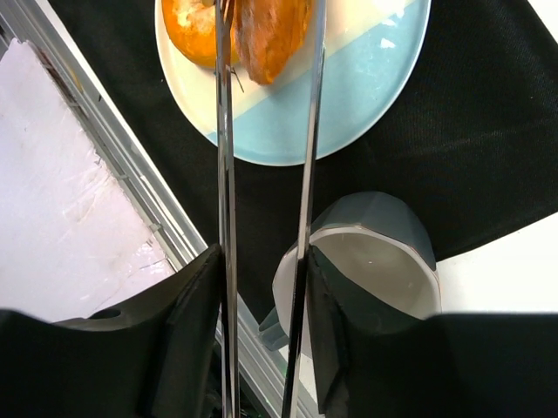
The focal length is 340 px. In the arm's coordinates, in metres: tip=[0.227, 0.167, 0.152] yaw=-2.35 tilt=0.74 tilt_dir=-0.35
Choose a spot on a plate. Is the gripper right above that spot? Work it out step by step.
Plate: pixel (375, 37)
Where the gripper would land: (331, 200)
Gap right in the image ≈ 0.028 m
Gap up in the image ≈ 0.114 m
Image right, in the arm's axes = (cos(yaw), sin(yaw)) = (cos(-2.35), sin(-2.35)) = (-0.703, -0.711)
Image up, in the arm's axes = (-sin(yaw), cos(yaw)) = (0.711, -0.703)
Move = gap right × image right + gap up × image up = 0.028 × (-0.703, -0.711) + 0.114 × (0.711, -0.703) = (0.061, -0.100) m
Target = tip + move = (0.227, 0.167) + (0.061, -0.100) = (0.288, 0.067) m
Distance to move = √(0.061² + (-0.100)²) = 0.117 m
Lined up (within 0.02 m)? 0.117 ≥ 0.02, so no
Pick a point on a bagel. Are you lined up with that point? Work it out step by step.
Bagel: pixel (188, 19)
Where the gripper would land: (331, 200)
Gap right in the image ≈ -0.095 m
Gap up in the image ≈ 0.128 m
Image right, in the arm's axes = (cos(yaw), sin(yaw)) = (cos(-2.35), sin(-2.35)) = (-0.703, -0.711)
Image up, in the arm's axes = (-sin(yaw), cos(yaw)) = (0.711, -0.703)
Move = gap right × image right + gap up × image up = -0.095 × (-0.703, -0.711) + 0.128 × (0.711, -0.703) = (0.158, -0.022) m
Target = tip + move = (0.227, 0.167) + (0.158, -0.022) = (0.385, 0.145) m
Distance to move = √(0.158² + (-0.022)²) = 0.160 m
Lined up (within 0.02 m)? 0.160 ≥ 0.02, so no
